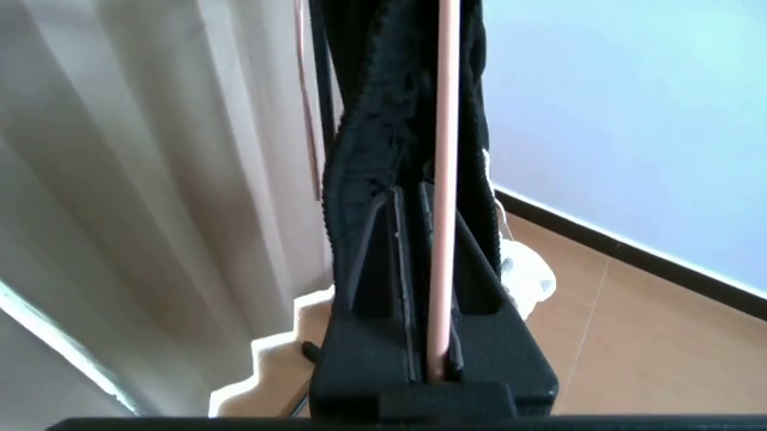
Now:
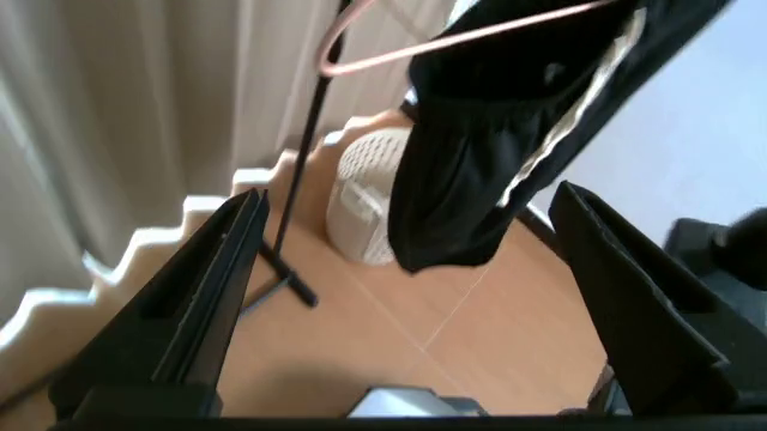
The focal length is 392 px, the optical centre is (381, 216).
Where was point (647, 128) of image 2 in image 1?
[714, 117]
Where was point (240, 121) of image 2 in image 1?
[281, 254]
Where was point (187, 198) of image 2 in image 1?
[252, 341]
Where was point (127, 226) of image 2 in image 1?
[203, 389]
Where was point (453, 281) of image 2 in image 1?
[552, 349]
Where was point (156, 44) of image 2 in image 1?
[181, 222]
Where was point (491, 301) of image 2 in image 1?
[606, 360]
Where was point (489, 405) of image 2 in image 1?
out of view
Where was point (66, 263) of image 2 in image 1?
out of view
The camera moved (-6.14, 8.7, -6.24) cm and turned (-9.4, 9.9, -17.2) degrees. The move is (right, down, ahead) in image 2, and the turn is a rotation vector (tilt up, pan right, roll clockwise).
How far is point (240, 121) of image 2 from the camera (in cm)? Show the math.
Same point in image 1: (281, 254)
Lens distortion: small
With the camera's turn undone = (281, 254) rotated by (9.4, -9.9, 17.2) degrees = (208, 147)
Parallax in x = 208 - 240 = -32 px
Pixels from centre = 208 - 381 = -173 px
Depth = (focal length * move right - pixels from centre * move ahead) / parallax = (392 * (-6.14) - (-173) * (-6.24)) / (-32) = (-2406.88 - 1079.52) / (-32) = -3486.4 / (-32) = 109.0 cm
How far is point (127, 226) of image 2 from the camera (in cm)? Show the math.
Same point in image 1: (203, 389)
Lens distortion: small
With the camera's turn undone = (203, 389) rotated by (9.4, -9.9, 17.2) degrees = (87, 259)
Parallax in x = 87 - 127 = -40 px
Pixels from centre = 87 - 381 = -294 px
Depth = (focal length * move right - pixels from centre * move ahead) / parallax = (392 * (-6.14) - (-294) * (-6.24)) / (-40) = (-2406.88 - 1834.56) / (-40) = -4241.44 / (-40) = 106.0 cm
